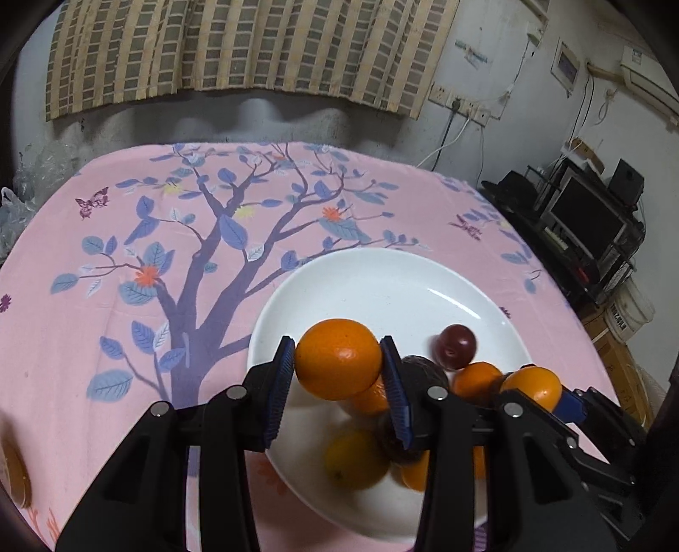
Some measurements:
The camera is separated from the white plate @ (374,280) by 9.7 inches.
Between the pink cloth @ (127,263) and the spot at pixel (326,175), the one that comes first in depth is the pink cloth @ (127,263).
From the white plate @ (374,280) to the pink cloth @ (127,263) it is 9.7 inches.
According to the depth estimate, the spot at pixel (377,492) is 4.8 inches from the camera.
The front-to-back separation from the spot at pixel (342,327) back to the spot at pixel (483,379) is 2.2 inches.
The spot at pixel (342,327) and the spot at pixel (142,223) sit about 10.7 inches from each other.
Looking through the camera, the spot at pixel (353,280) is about 9.3 inches away.
